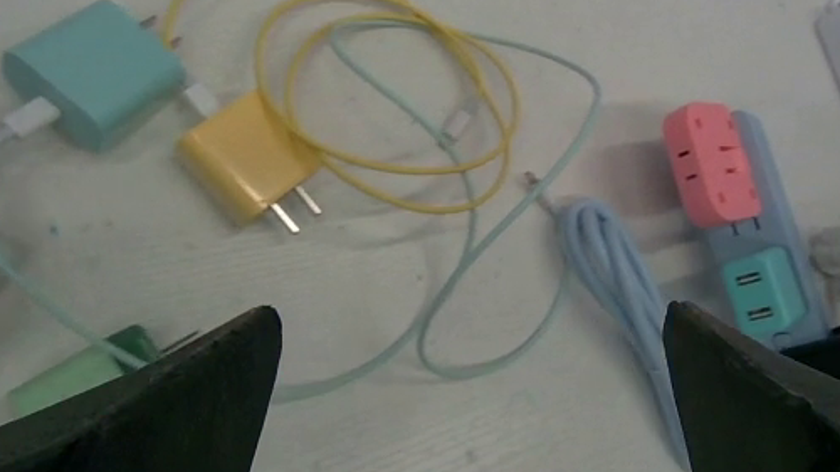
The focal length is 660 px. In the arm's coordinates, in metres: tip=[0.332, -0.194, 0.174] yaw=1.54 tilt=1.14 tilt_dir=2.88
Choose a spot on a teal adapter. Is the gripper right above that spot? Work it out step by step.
Teal adapter: pixel (105, 69)
Where the gripper would land: (317, 339)
Gap right in the picture: about -0.091 m
Gap up in the picture: about 0.093 m
Picture right, in the arm's axes = (cos(yaw), sin(yaw)) = (cos(1.54), sin(1.54)) = (0.031, 1.000)
Picture up, in the arm's axes = (-sin(yaw), cos(yaw)) = (-1.000, 0.031)
Move = gap right * picture right + gap up * picture up = -0.091 * (0.031, 1.000) + 0.093 * (-1.000, 0.031) = (-0.096, -0.088) m
Goal = tip + move = (0.332, -0.194) + (-0.096, -0.088) = (0.236, -0.282) m
Length of the move = sqrt((-0.096)^2 + (-0.088)^2) = 0.130 m
Lined up (within 0.02 m)? 0.130 >= 0.02, so no
